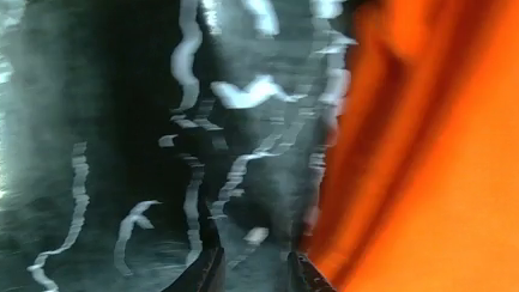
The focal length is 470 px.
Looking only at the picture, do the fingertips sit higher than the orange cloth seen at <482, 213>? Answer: no
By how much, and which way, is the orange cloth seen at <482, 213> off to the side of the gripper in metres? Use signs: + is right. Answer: +0.068
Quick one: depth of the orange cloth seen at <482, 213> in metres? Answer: 0.139
